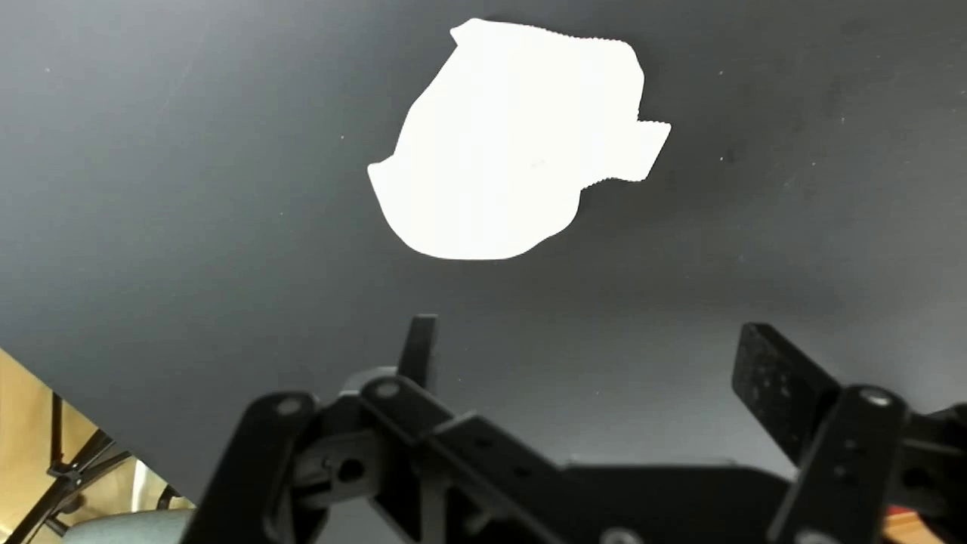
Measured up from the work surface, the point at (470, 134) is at 4.3 centimetres.
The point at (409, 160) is 6.8 centimetres above the work surface.
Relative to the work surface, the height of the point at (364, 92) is 0.0 centimetres.
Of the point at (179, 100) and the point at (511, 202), the point at (179, 100) is lower.
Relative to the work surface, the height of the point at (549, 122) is 1.7 centimetres.
